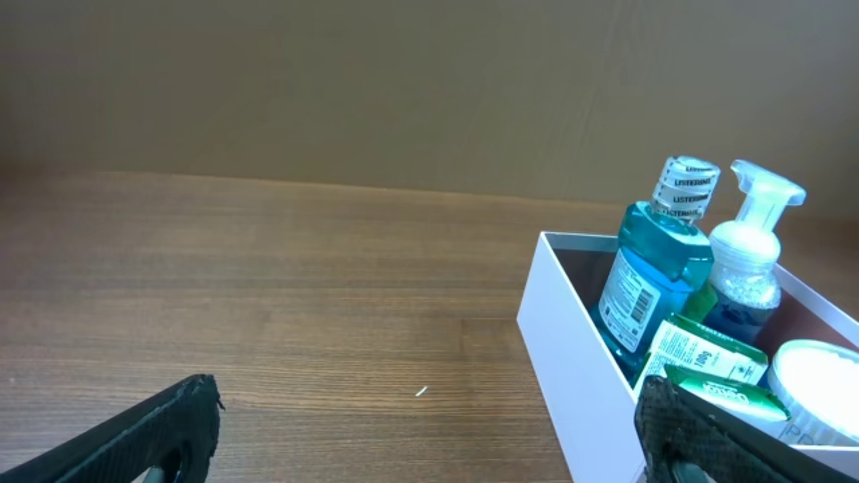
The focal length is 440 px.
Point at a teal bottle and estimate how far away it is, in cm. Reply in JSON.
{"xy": [663, 259], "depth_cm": 27.8}
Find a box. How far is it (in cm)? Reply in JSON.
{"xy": [585, 389], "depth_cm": 25.5}
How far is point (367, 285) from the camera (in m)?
0.416
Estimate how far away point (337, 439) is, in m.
0.273
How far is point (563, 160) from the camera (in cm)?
61.7
